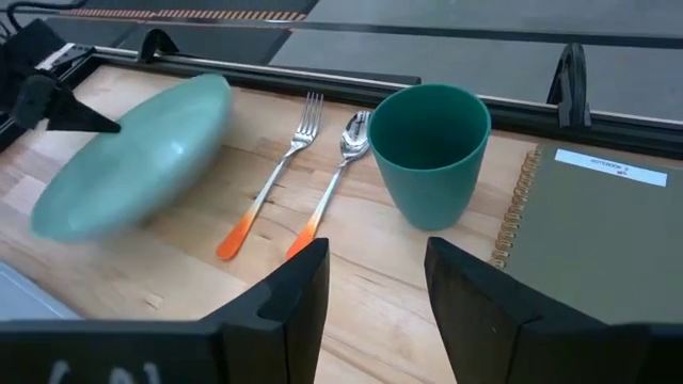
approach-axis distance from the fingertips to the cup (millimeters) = 179
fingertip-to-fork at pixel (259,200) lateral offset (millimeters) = left by 100
